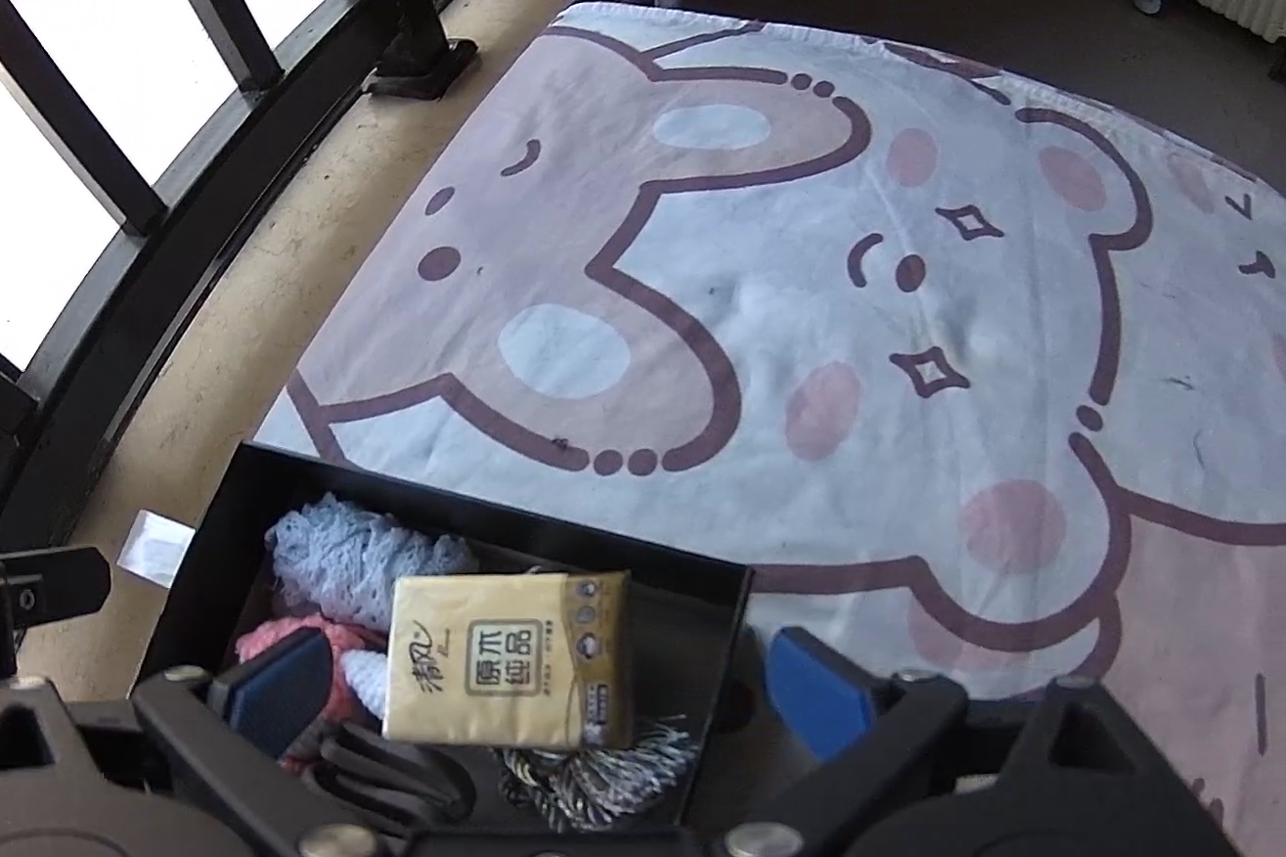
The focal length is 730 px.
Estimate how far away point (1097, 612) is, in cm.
22.3
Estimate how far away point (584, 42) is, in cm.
43.3
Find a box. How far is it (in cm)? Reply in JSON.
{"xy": [686, 666], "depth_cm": 24.8}
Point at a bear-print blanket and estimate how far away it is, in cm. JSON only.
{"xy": [946, 344], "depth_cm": 28.7}
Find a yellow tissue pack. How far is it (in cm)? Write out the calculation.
Position in the image: (506, 662)
Edge pixels: (505, 575), (507, 746)
Apparent size = √((507 - 505)² + (746 - 575)²) = 171 px
True size ≈ 5.1 cm
Distance from the camera = focal length × true size / apparent size = 730 × 5.1 / 171 = 21.8 cm
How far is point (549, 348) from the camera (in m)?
0.327
